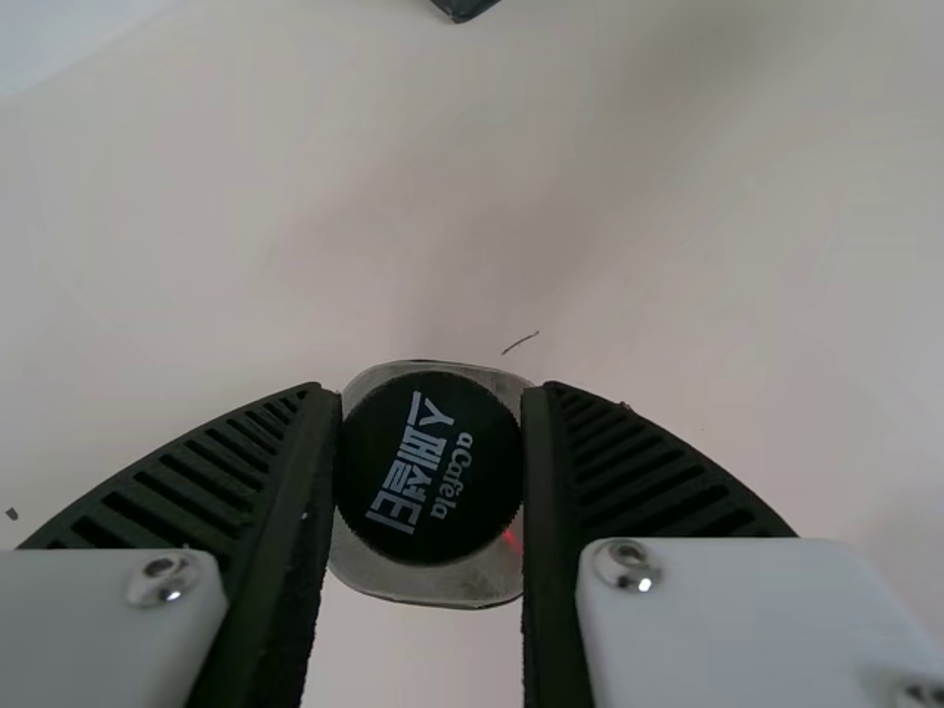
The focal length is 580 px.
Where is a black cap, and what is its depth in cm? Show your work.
Position in the image: (431, 471)
Opposite edges: (429, 372), (429, 564)
Size in the image = 564 - 372 = 192 px
Actual size ≈ 3.7 cm
Depth = focal length × actual size / size in the image = 580 × 3.7 / 192 = 11.2 cm
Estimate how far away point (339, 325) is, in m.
0.298
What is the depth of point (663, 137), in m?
0.336
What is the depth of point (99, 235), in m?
0.313
